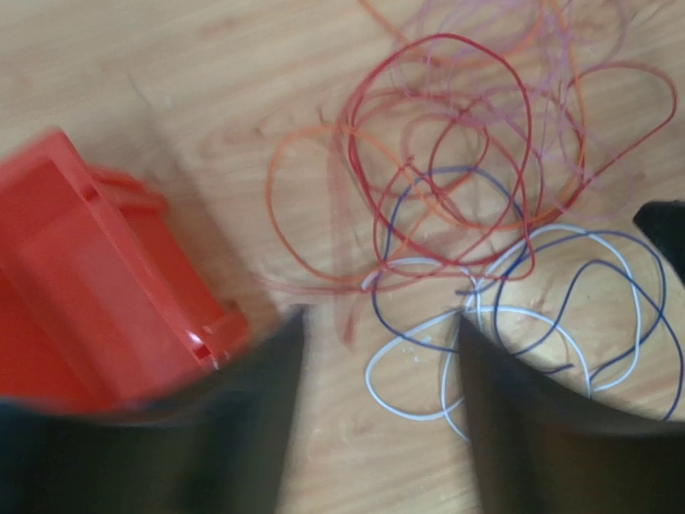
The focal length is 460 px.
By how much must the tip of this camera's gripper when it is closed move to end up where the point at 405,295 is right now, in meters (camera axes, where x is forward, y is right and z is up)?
(0.149, 0.029, -0.004)

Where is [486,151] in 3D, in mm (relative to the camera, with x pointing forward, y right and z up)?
(290, 92, 67)

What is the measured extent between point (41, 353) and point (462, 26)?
12.90 inches

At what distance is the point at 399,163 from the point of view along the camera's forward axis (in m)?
0.293

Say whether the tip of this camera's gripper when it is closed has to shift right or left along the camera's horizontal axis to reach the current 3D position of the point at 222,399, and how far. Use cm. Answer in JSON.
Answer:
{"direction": "left", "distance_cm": 3.2}

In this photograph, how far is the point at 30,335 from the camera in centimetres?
29.3

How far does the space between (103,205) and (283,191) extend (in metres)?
0.106

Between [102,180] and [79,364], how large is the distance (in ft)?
0.449

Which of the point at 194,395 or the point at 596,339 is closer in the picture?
the point at 194,395

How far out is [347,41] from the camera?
291 mm

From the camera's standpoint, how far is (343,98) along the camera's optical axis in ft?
0.960

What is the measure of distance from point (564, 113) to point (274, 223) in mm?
199

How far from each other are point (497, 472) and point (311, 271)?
226 millimetres

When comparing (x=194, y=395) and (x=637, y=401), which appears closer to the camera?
(x=194, y=395)

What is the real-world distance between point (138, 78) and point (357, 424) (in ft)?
0.850

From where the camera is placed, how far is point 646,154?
0.285m

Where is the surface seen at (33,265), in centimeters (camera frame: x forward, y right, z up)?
(30.4, -19.2, -0.5)

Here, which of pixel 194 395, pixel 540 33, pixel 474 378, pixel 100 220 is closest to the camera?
pixel 194 395

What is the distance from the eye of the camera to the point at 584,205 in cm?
28.9

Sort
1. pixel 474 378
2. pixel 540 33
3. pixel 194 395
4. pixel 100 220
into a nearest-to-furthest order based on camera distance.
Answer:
pixel 194 395
pixel 474 378
pixel 100 220
pixel 540 33

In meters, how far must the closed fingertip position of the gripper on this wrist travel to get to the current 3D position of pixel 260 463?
0.071

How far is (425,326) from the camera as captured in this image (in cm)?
29.8

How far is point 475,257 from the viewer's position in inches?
11.56

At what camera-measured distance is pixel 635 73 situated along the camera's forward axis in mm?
283

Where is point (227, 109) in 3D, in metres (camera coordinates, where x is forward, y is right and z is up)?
(0.296, -0.071, 0.092)

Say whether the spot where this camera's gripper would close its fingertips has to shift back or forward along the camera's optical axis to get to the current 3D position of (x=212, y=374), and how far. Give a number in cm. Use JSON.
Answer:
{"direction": "back", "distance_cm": 5.5}

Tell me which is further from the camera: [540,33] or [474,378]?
[540,33]
